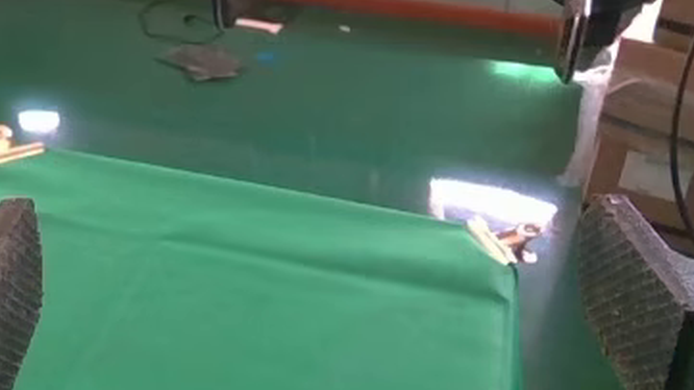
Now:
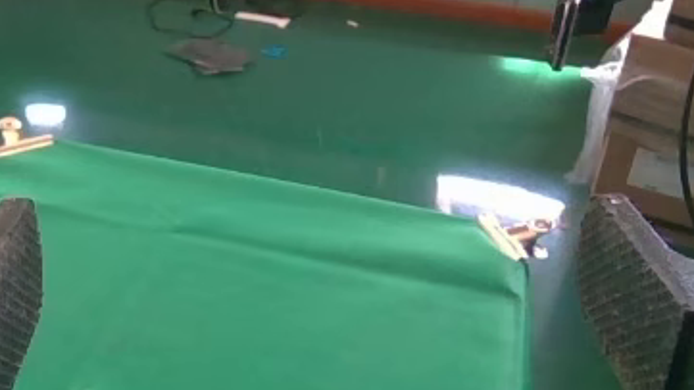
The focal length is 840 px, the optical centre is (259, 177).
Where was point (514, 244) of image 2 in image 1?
[503, 249]
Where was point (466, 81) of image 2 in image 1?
[457, 85]
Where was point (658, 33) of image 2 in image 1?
[647, 37]
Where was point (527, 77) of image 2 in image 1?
[519, 81]
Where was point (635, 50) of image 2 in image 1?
[624, 54]
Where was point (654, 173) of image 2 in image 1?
[645, 176]
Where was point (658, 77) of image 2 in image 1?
[648, 81]
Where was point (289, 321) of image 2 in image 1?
[279, 327]
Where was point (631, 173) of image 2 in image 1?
[622, 176]
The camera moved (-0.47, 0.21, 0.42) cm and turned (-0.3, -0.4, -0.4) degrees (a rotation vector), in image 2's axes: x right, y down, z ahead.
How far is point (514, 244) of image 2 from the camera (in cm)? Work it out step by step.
Match in image 1: (503, 249)
Lens distortion: small
With the camera's turn undone = (503, 249) rotated by (0.3, 0.4, 0.4) degrees = (509, 246)
Shift in x = 509 - 514 = -5 px, too small to triangulate
Estimated depth ≈ 82.5 cm
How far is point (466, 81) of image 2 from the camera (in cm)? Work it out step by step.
Match in image 1: (457, 85)
Lens distortion: small
With the camera's turn undone = (457, 85) rotated by (0.3, 0.4, 0.4) degrees = (464, 82)
Shift in x = 464 - 466 = -2 px, too small to triangulate
Estimated depth ≈ 274.1 cm
